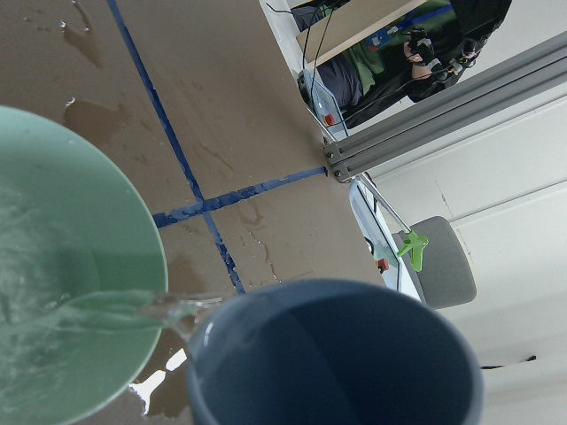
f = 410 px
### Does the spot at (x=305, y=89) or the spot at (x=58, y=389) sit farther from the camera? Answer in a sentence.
Of the two, the spot at (x=305, y=89) and the spot at (x=58, y=389), the farther is the spot at (x=305, y=89).

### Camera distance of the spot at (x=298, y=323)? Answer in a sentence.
The spot at (x=298, y=323) has a depth from the camera of 5.8 in.

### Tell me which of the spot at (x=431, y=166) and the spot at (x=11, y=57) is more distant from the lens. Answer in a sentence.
Of the spot at (x=431, y=166) and the spot at (x=11, y=57), the more distant from the viewpoint is the spot at (x=431, y=166).

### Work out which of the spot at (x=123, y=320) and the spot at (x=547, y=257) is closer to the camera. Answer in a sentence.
Of the spot at (x=123, y=320) and the spot at (x=547, y=257), the camera is closer to the spot at (x=123, y=320).

